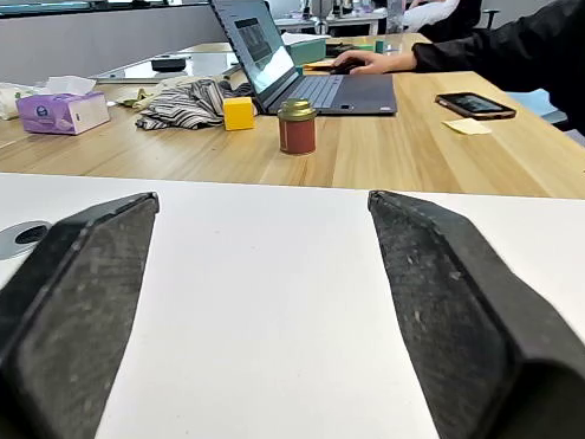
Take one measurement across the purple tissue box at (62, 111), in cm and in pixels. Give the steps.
True size ≈ 7.2 cm
Endpoints: (62, 93), (64, 133)
Size in pixels = √((64 - 62)² + (133 - 93)²) = 40 px
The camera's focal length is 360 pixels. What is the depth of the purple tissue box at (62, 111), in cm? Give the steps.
Distance = focal length · true size / size in pixels = 360 · 7.2 / 40 = 64.8 cm
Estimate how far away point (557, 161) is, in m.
0.431
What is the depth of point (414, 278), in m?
0.076
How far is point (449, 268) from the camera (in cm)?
6.2
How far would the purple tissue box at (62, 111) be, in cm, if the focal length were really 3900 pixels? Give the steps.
Distance = focal length · true size / size in pixels = 3900 · 7.2 / 40 = 702.0 cm
